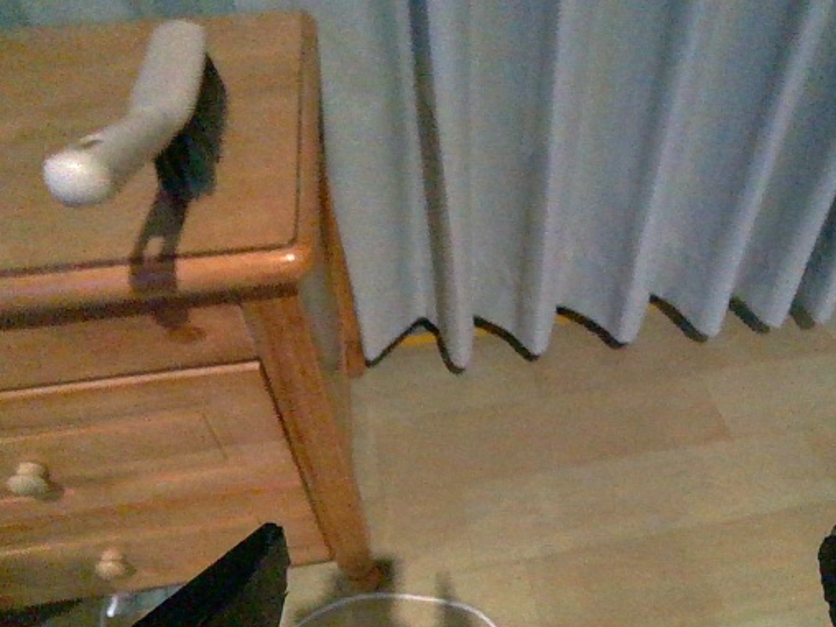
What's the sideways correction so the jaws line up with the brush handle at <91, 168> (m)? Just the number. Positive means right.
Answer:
-0.174
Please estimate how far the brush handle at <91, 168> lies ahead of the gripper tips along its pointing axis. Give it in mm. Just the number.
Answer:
202
